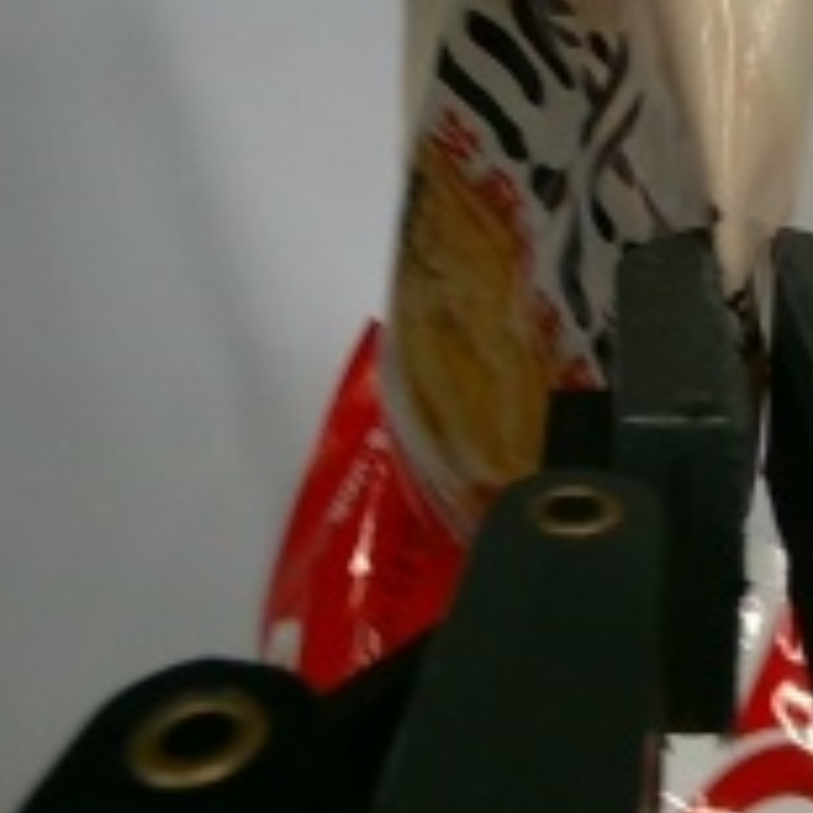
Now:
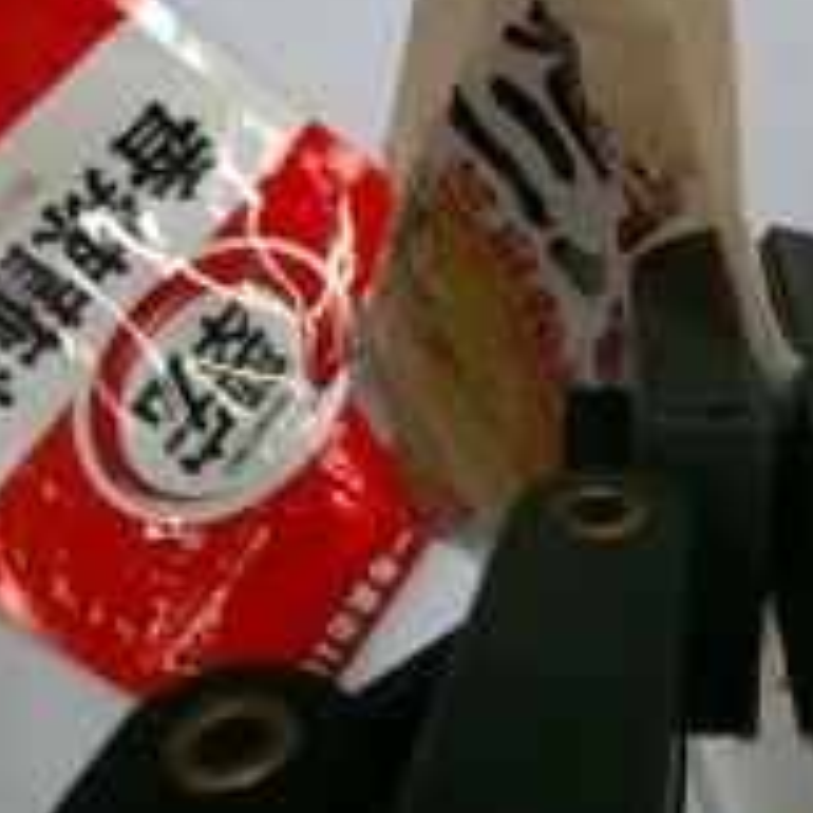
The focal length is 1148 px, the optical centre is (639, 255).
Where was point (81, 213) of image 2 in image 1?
hidden
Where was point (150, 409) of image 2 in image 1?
out of view
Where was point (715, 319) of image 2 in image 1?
on the gripper
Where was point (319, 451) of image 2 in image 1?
out of view
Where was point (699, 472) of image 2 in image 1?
on the gripper
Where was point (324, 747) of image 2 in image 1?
on the gripper
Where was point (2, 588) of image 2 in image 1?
out of view
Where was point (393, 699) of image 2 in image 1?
on the gripper
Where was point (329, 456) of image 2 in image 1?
out of view
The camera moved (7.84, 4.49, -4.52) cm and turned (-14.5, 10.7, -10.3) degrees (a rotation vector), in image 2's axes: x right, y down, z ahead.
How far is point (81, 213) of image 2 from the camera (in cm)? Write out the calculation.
In image 1: hidden, so can't triangulate
Estimated depth: about 31.3 cm
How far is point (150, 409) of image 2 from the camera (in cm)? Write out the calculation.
In image 1: out of view, so can't triangulate
Estimated depth: about 30.9 cm
